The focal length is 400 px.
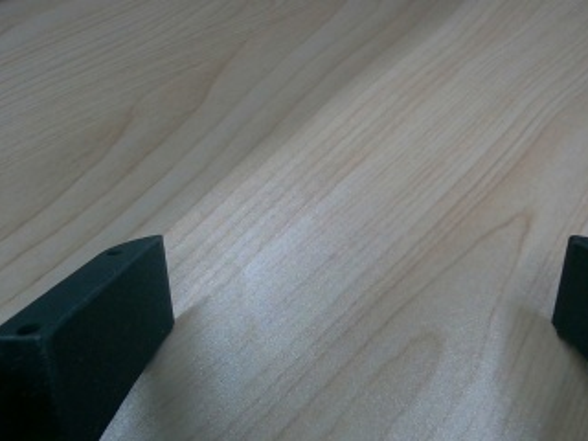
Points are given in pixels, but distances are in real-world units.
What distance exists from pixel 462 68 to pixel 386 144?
63 millimetres

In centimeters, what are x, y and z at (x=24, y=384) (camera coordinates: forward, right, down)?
(5.8, -3.7, 2.3)

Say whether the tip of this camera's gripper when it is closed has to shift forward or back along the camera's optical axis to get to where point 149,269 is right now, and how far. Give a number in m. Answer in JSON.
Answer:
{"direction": "back", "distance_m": 0.027}

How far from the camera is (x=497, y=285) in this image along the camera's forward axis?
0.372 feet

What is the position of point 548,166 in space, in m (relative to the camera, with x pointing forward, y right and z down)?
(0.141, 0.095, -0.020)

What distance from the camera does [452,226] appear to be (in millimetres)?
128

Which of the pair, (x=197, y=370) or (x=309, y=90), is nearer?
(x=197, y=370)

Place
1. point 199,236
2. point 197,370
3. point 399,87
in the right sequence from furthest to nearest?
point 399,87, point 199,236, point 197,370

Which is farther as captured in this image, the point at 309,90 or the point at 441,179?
the point at 309,90

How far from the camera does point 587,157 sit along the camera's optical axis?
142 millimetres

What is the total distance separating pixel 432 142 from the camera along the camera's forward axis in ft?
0.50

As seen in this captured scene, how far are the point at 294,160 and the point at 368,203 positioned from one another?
3.4 cm

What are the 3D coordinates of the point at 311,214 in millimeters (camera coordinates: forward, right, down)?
(136, 6, -2)

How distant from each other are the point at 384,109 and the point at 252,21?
0.316ft

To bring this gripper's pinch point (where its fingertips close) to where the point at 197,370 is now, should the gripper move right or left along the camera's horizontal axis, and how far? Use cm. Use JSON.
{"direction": "left", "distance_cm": 4.4}

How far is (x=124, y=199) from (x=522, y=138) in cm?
15.2

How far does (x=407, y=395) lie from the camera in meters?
0.10

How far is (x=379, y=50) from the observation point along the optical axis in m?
0.19

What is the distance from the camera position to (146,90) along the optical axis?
183 mm

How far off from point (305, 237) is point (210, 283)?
33 mm

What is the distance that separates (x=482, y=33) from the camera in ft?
0.64

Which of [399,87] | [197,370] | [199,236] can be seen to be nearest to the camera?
[197,370]

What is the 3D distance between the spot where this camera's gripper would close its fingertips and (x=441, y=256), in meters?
0.03

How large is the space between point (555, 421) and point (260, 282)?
0.278 feet

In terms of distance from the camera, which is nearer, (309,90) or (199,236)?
(199,236)

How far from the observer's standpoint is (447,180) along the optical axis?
0.14m

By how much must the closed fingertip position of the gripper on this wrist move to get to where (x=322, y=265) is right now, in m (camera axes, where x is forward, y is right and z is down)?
(0.011, -0.010, 0.006)
